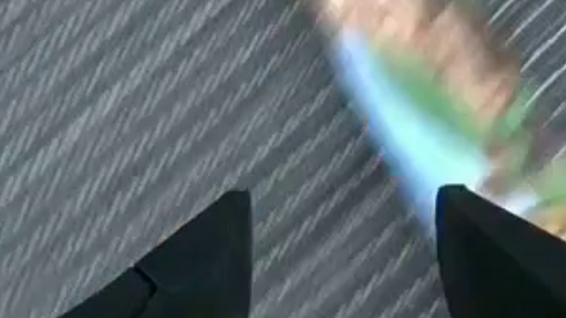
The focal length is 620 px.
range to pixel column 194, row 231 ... 9 centimeters
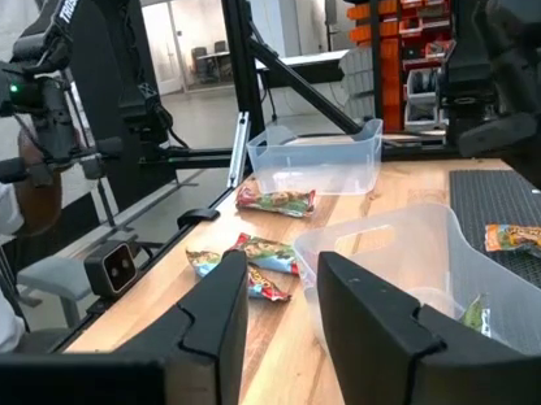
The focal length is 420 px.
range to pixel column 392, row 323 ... 7 centimeters
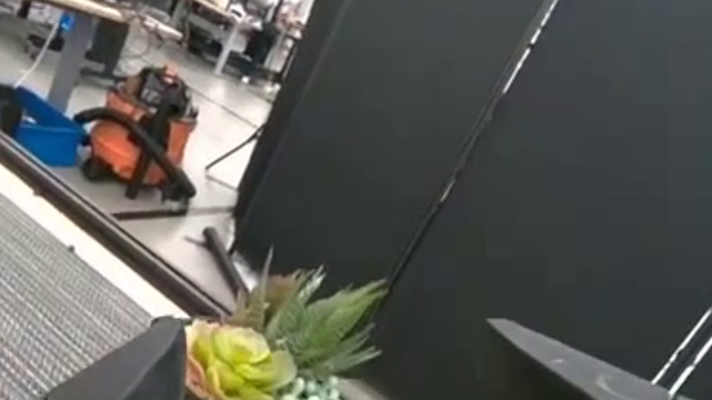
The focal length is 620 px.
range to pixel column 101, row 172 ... 290 centimeters
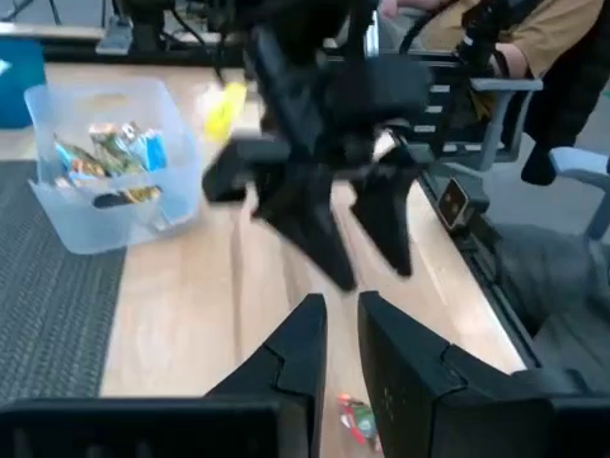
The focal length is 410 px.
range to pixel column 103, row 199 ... 33 centimeters
